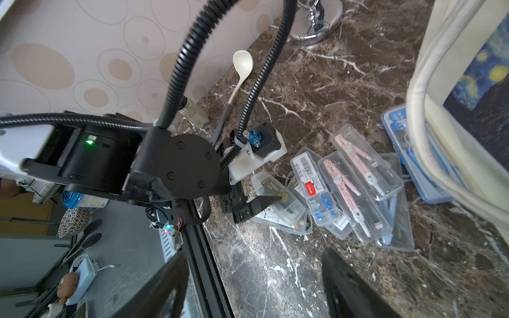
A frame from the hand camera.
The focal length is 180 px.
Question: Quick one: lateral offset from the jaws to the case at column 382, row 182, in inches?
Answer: 7.6 in right.

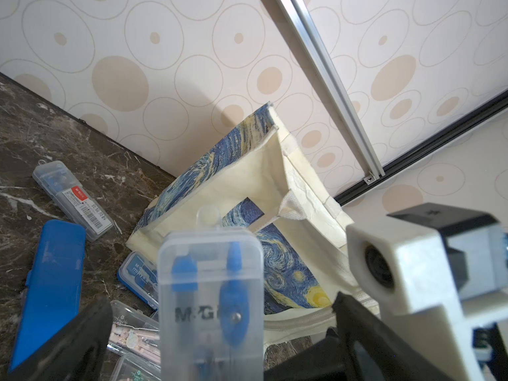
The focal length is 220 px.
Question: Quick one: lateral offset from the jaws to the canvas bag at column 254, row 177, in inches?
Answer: 1.7 in right.

